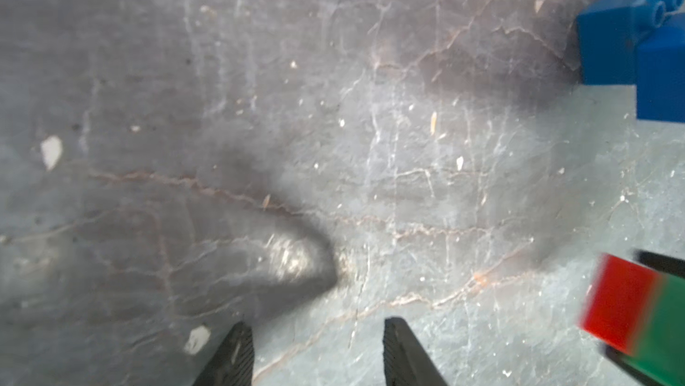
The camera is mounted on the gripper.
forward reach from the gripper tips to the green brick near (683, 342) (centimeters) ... 0.6
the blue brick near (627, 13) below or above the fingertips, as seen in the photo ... above
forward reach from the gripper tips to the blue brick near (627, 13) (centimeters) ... 7.1
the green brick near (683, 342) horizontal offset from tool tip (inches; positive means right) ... +4.9
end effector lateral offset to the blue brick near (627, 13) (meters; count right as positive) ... +0.122
